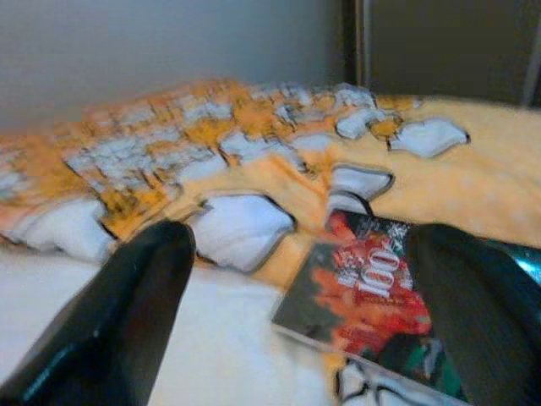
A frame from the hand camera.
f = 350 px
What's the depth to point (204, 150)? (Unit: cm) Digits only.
58.2
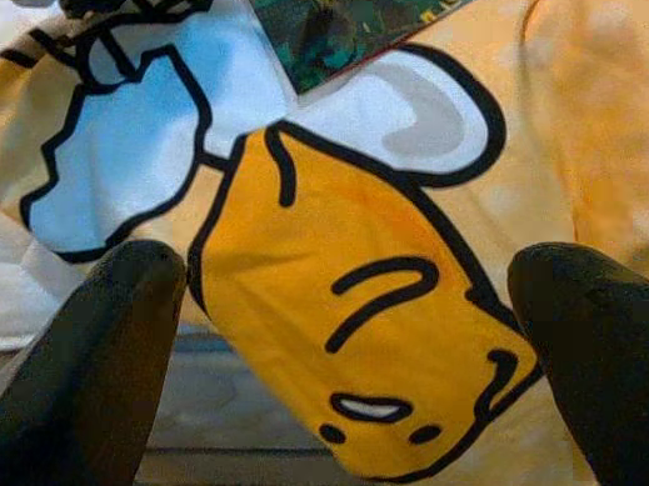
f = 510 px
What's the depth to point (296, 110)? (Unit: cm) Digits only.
20.6
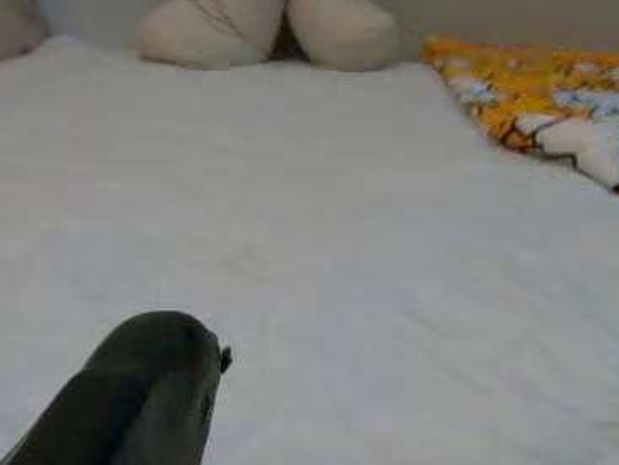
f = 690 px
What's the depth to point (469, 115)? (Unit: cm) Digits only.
93.6
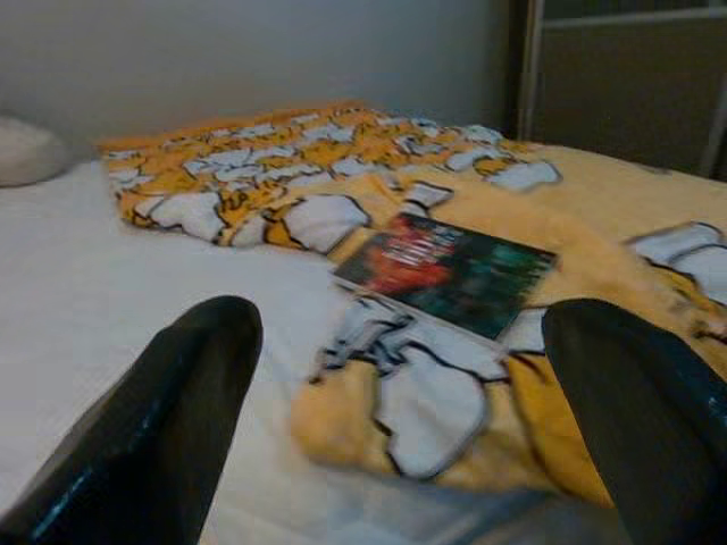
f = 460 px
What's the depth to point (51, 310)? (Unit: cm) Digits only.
52.7
